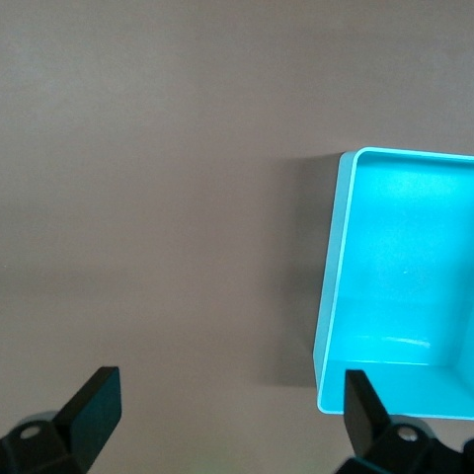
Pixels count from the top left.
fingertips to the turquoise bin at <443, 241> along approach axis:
14.0in
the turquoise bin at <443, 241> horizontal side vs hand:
right
